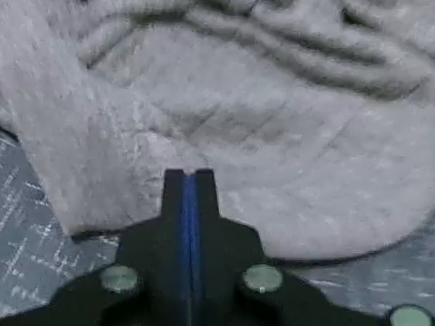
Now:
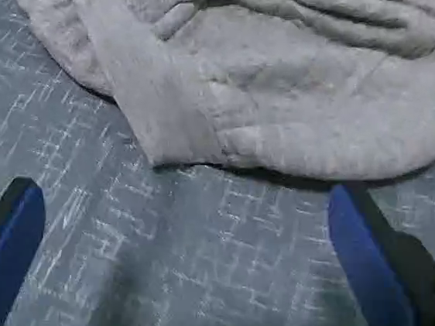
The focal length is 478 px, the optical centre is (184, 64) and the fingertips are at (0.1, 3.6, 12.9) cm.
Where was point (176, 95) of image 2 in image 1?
[103, 148]
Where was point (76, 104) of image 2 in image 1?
out of view
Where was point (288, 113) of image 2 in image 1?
[246, 174]
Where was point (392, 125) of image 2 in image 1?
[374, 190]
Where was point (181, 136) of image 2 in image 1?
[108, 201]
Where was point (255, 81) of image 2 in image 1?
[204, 126]
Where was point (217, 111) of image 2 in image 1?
[155, 174]
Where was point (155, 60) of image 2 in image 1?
[76, 97]
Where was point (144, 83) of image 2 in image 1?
[60, 129]
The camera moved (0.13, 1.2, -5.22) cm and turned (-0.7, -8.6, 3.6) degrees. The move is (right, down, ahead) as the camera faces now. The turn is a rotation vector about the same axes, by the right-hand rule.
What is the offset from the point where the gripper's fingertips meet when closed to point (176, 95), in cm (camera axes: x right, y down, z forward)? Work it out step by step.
Same point in image 1: (103, 148)
Lens distortion: small
Corrected for the turn = (103, 148) rotated by (0.7, 8.6, -3.6) degrees = (181, 144)
Disparity in y = 144 - 95 = 49 px
Pixels from centre = 144 - 64 = 80 px
Depth = (focal length * move down - pixels from centre * move ahead) / disparity = (478 * 1.2 - 80 * (-5.22)) / 49 = (573.6 - (-417.6)) / 49 = 991.2 / 49 = 20.2 cm
Right of the camera = (x - centre x) * depth / focal length = (176 - 184) * 20.2 / 478 = -0.3 cm
Down from the camera = (y - centre y) * depth / focal length = (95 - 64) * 20.2 / 478 = 1.3 cm
Offset = (right, down, depth) - fingertips = (-0.3, 1.3, 20.2) - (0.1, 3.6, 12.9) = (-0.4, -2.3, 7.3) cm
Would closing now pinch that exact spot? no
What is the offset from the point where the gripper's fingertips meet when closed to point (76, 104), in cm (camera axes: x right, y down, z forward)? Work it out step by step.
Same point in image 1: out of view, so can't triangulate
Estimated depth ≈ 23.1 cm
Right of the camera = (x - centre x) * depth / focal length = (76 - 184) * 23.1 / 478 = -5.2 cm
Down from the camera = (y - centre y) * depth / focal length = (104 - 64) * 23.1 / 478 = 1.9 cm
Offset = (right, down, depth) - fingertips = (-5.2, 1.9, 23.1) - (0.1, 3.6, 12.9) = (-5.3, -1.7, 10.2) cm
Would closing now pinch that exact spot? no
